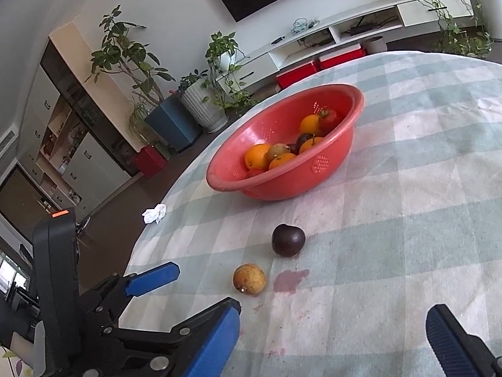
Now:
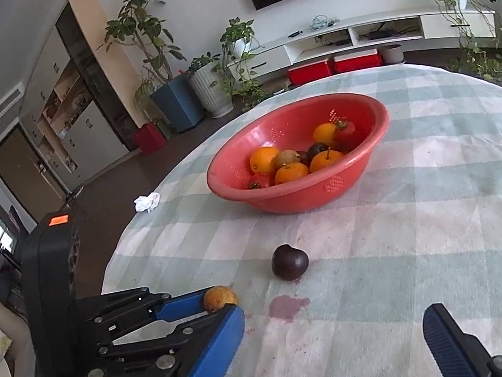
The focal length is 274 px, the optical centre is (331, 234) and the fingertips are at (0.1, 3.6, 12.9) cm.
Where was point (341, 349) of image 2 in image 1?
[340, 310]
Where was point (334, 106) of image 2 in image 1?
[317, 99]
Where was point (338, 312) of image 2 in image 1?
[335, 277]
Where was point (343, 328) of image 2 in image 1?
[341, 291]
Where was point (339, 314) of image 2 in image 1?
[336, 279]
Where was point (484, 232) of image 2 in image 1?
[465, 187]
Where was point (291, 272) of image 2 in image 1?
[290, 248]
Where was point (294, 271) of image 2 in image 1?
[292, 246]
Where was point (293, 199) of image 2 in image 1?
[285, 183]
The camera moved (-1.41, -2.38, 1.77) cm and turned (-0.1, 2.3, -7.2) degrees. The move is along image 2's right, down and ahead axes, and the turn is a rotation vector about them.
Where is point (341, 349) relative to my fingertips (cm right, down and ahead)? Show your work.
Match in image 1: (340, 310)
Lens distortion: too large to triangulate
Depth ≈ 17.3 cm
Right of the camera ≈ 0.6 cm
Down from the camera ≈ 7.7 cm
Offset = (right, down, depth) - fingertips = (0.6, 7.7, 17.3) - (0.1, 3.6, 12.9) = (0.5, 4.1, 4.4) cm
Between the fingers? no
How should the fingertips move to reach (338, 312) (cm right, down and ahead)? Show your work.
Match in image 1: (335, 277)
Lens distortion: small
Without the rotation = (335, 277) rotated by (0.1, -2.3, 7.2) degrees = (319, 276)
Parallax in y = 276 - 312 = -36 px
Pixels from centre = 276 - 234 = 42 px
Depth = (focal length × move down - pixels from centre × move ahead) / parallax = (274 × (-2.38) - 42 × 1.77) / (-36) = (-652.12 - 74.34) / (-36) = -726.46 / (-36) = 20.2 cm
Right of the camera ≈ 0.5 cm
Down from the camera ≈ 5.9 cm
Offset = (right, down, depth) - fingertips = (0.5, 5.9, 20.2) - (0.1, 3.6, 12.9) = (0.4, 2.3, 7.3) cm
Between the fingers? no
